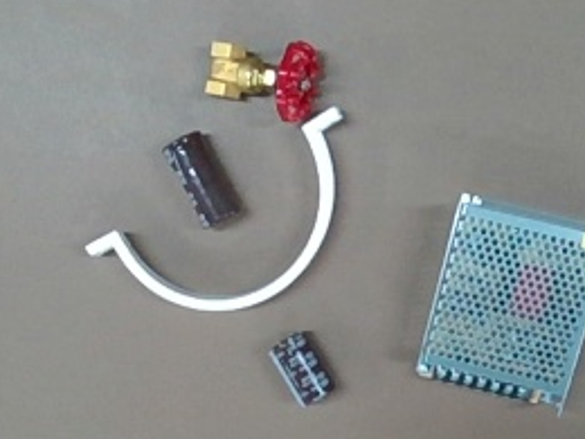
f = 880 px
If I'm looking through this camera, how far away is the point at (394,370)? No need to be exact.
Answer:
About 24 in.
For this image, is the point at (16,410) less than 35 in away from the camera? Answer yes or no.
Answer:
yes
how far away is the point at (199,314) from the camera in this shot
No need to be exact.
Answer:
About 25 in from the camera.
depth from camera for the point at (579,39)
No need to be exact.
Answer:
That's 23 in.
Compute the depth of the point at (59,325) in camera coordinates. No need to be exact.
Answer:
The camera is 25 in from the point at (59,325).
What is the depth value of the point at (365,287)? No need to be exact.
Answer:
Approximately 24 in.
